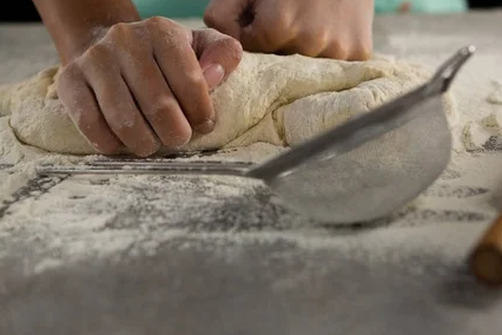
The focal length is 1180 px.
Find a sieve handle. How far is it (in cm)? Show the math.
Position in the image: (152, 168)
Opposite edges: (37, 170), (251, 165)
Apparent size = sqrt((251 - 37)**2 + (170 - 165)**2) = 214 px
Real size ~ 11.1 cm
Distance from the camera = focal length * real size / apparent size = 1180 * 11.1 / 214 = 61.2 cm
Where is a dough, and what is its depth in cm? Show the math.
Position in the image: (238, 103)
Opposite edges: (1, 113), (429, 74)
Apparent size = sqrt((429 - 1)**2 + (113 - 74)**2) = 430 px
Real size ~ 25.2 cm
Distance from the camera = focal length * real size / apparent size = 1180 * 25.2 / 430 = 69.2 cm
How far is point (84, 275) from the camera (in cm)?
54.2
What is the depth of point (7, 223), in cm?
59.3
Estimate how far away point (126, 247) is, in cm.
56.4
